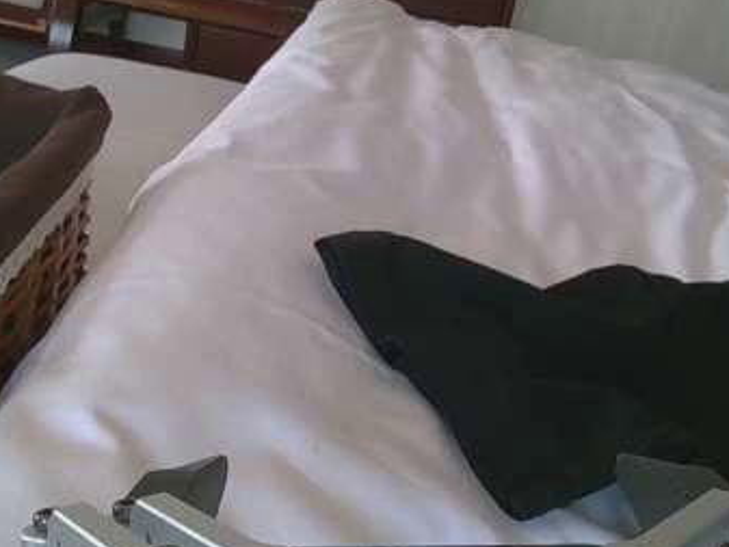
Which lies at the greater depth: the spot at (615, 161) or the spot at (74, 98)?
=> the spot at (615, 161)
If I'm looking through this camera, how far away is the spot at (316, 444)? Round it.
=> 28 cm
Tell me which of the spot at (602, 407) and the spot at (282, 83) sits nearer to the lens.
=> the spot at (602, 407)
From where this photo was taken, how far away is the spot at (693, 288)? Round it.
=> 50 cm
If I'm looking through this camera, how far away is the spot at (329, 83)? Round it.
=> 80 cm
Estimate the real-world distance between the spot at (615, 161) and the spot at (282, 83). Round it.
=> 32 cm
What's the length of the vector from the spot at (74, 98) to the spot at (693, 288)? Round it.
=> 38 cm
